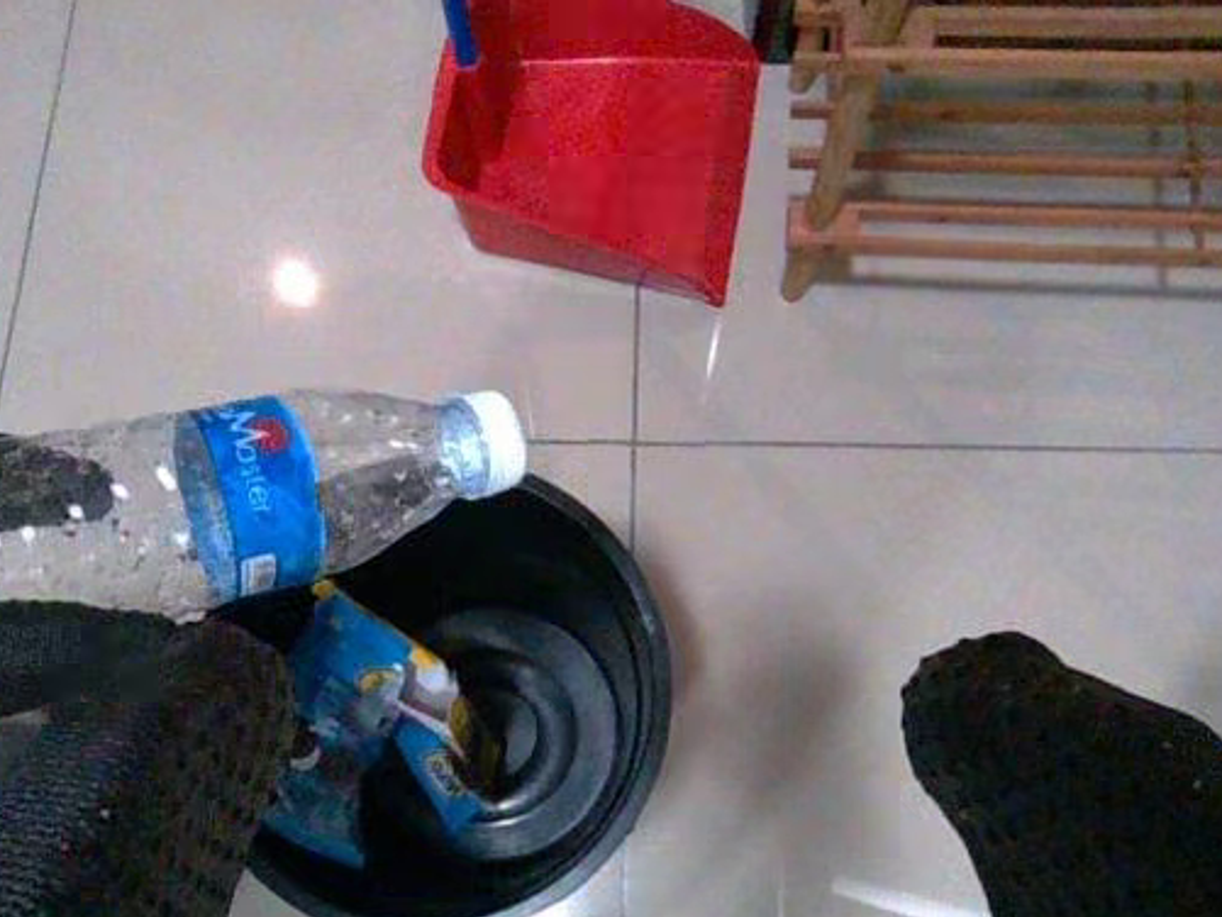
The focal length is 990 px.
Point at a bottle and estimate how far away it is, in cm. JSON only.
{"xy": [162, 513], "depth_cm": 22.4}
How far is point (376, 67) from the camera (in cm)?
83.5
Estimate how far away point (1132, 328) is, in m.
0.723
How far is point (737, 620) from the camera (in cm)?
70.4
